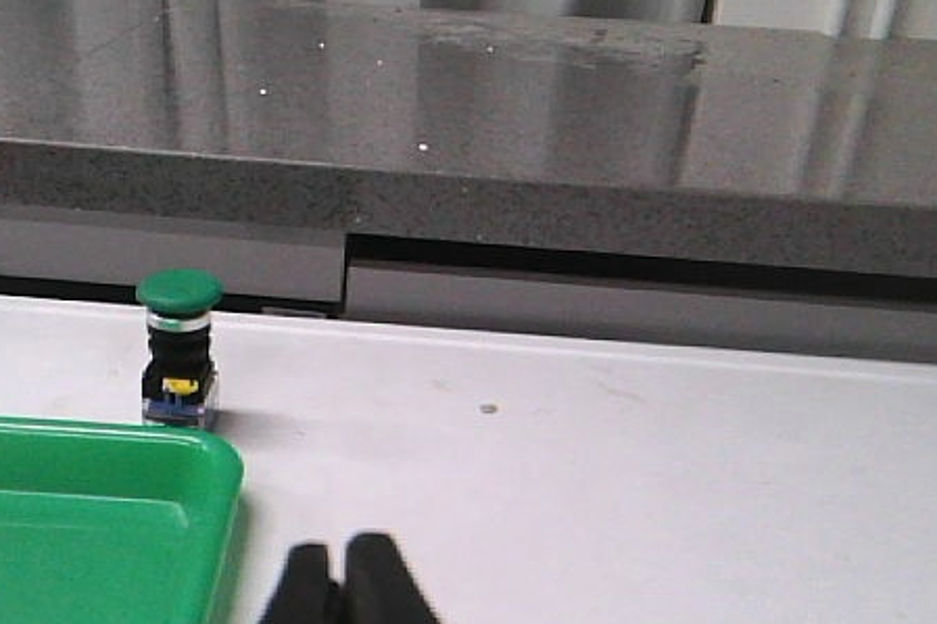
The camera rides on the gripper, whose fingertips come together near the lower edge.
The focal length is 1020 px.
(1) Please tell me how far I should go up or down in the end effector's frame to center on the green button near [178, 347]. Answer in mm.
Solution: down 93 millimetres
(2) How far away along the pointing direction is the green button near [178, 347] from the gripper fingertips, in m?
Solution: roughly 0.329 metres
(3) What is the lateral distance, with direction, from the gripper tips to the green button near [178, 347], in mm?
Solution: left 72 millimetres
